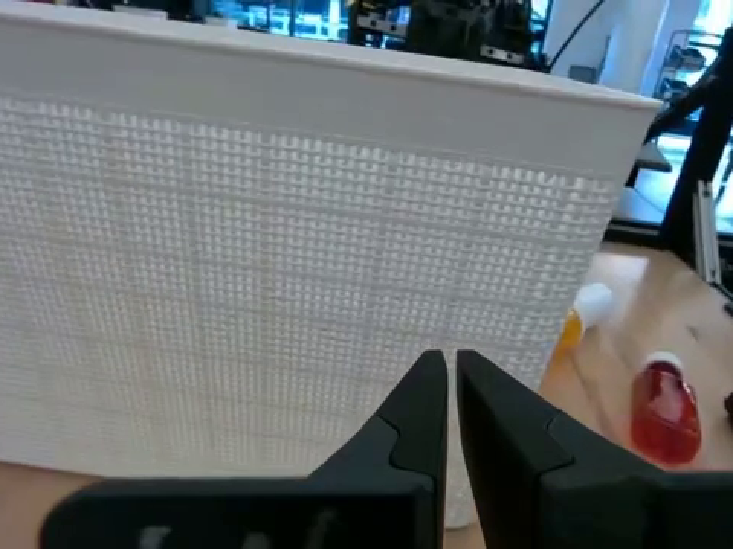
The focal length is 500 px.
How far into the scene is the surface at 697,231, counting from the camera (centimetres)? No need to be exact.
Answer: 63 cm, roughly.
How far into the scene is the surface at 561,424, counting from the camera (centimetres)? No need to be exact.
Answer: 7 cm, roughly.
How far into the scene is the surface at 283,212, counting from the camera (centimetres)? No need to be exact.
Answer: 18 cm, roughly.
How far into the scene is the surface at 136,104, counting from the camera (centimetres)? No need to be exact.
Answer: 17 cm, roughly.
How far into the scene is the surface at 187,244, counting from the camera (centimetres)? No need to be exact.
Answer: 19 cm, roughly.
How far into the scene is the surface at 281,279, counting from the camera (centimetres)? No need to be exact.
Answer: 19 cm, roughly.
